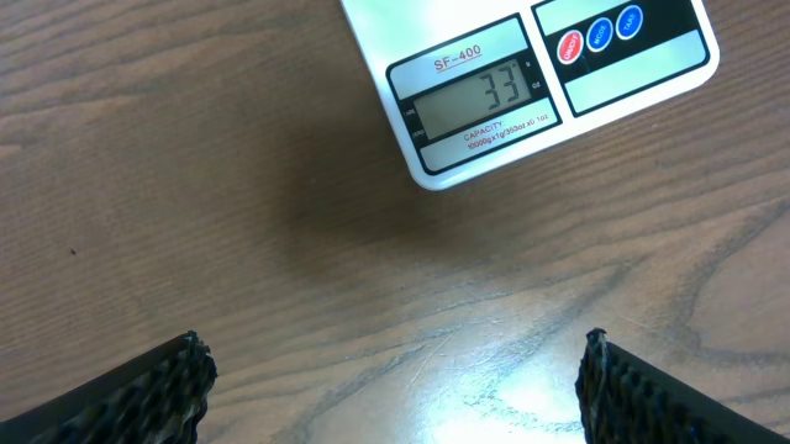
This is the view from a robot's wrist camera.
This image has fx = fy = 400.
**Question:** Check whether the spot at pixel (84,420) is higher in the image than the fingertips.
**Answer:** No.

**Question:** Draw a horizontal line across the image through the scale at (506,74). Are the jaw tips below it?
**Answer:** Yes.

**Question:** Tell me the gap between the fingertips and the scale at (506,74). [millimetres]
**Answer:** About 145 mm from the scale at (506,74).

